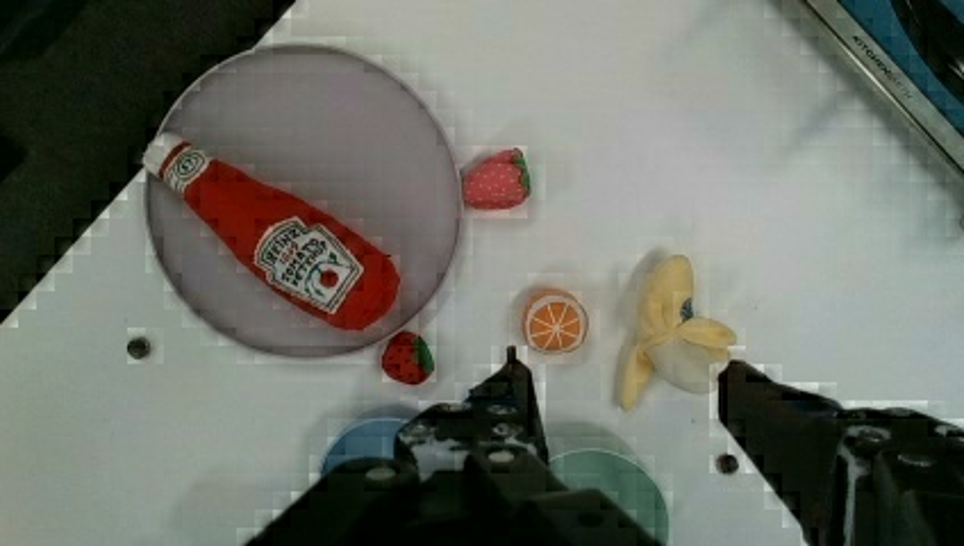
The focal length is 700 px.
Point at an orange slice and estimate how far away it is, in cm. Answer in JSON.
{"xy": [560, 335], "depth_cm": 54.9}
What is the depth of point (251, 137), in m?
0.56
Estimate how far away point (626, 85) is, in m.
0.56
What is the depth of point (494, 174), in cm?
54.9
